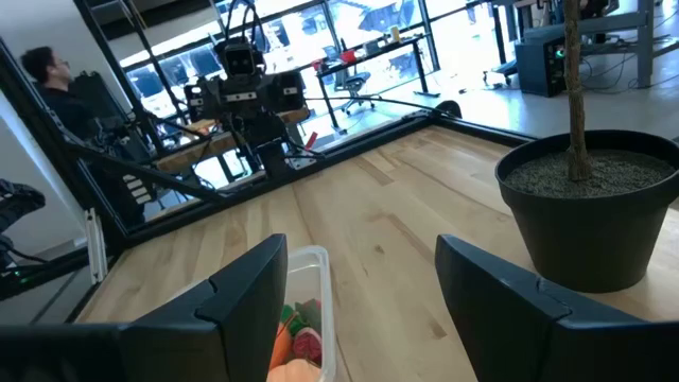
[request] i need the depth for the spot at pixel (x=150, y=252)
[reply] I'd estimate 65.4 cm.
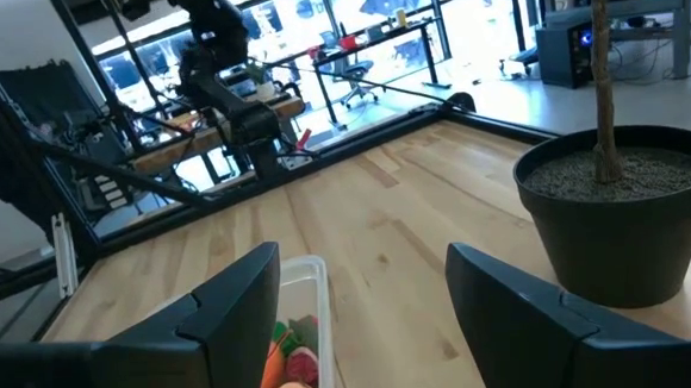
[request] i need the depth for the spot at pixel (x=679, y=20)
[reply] I'd estimate 260.9 cm.
